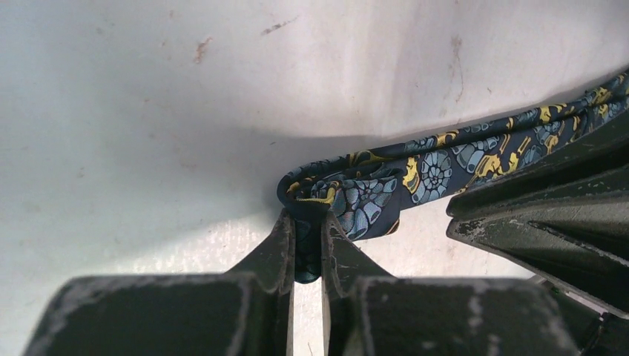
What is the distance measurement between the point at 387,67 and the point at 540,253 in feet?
0.380

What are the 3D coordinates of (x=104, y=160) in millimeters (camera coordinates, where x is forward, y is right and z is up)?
(112, -75, 6)

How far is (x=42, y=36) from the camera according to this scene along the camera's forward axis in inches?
3.65

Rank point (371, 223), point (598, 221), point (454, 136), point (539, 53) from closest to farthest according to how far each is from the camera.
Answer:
point (598, 221) < point (371, 223) < point (454, 136) < point (539, 53)

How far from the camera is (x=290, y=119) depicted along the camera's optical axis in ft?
0.484

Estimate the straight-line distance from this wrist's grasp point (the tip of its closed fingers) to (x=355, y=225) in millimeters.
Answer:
25

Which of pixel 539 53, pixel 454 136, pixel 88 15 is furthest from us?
pixel 539 53

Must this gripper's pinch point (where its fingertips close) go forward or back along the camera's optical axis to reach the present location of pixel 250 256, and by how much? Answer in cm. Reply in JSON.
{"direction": "back", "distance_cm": 6.0}

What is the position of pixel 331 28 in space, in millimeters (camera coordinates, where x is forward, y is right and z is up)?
(143, 6, 68)

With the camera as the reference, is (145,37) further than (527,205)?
No

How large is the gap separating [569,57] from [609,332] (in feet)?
1.194

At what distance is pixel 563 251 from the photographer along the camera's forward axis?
139 mm

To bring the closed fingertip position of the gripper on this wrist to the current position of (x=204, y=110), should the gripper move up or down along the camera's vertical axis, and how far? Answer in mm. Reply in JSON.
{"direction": "up", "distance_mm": 45}

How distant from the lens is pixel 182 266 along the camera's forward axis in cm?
14.2

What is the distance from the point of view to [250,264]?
83mm

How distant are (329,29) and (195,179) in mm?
89

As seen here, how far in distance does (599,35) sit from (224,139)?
0.373 m

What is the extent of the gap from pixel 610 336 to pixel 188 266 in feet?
1.736

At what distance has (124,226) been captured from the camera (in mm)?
123

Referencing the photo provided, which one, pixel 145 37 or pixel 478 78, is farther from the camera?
pixel 478 78

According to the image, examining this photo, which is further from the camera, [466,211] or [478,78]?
[478,78]

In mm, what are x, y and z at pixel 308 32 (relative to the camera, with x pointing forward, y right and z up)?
(138, -4, 64)

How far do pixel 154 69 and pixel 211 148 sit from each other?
0.036 meters

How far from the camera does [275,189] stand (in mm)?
156

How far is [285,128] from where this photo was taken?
0.148 m

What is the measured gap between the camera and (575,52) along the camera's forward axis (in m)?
0.286

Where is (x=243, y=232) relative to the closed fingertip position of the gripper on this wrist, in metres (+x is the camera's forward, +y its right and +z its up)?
(0.004, -0.033, -0.008)
